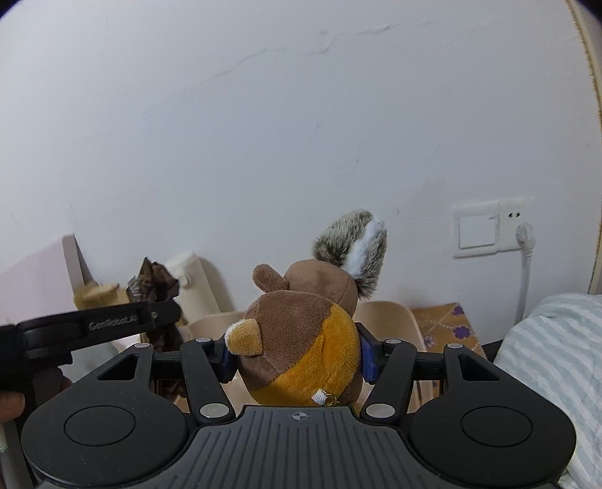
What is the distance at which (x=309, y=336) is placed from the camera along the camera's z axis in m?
0.106

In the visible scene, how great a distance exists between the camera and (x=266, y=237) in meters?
0.453

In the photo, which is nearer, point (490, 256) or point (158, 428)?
point (158, 428)

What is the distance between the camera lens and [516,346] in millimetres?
312

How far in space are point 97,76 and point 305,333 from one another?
617 millimetres

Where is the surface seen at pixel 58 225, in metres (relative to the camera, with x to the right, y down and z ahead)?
(-0.619, -0.099, 0.519)

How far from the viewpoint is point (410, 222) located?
0.406m

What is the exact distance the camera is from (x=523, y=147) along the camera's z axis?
0.314m

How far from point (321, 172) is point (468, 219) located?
24.1cm

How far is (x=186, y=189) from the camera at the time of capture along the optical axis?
43.5 centimetres

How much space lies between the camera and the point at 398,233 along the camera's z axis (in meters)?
0.416

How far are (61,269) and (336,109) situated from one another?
68.5 cm

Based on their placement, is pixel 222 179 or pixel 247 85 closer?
pixel 247 85

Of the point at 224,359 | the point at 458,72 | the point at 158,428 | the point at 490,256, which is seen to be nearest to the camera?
the point at 158,428

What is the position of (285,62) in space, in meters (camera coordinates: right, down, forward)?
(-0.021, -0.289, 0.327)

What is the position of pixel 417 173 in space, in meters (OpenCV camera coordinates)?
(0.173, -0.132, 0.372)

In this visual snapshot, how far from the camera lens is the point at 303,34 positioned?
303 mm

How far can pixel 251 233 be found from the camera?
455mm

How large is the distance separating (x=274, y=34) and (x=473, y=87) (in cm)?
30.4

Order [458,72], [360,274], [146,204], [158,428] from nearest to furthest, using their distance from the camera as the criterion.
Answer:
[158,428] → [360,274] → [458,72] → [146,204]

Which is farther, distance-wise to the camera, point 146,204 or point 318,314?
point 146,204

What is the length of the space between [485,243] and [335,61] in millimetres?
365

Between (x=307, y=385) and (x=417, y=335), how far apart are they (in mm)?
188
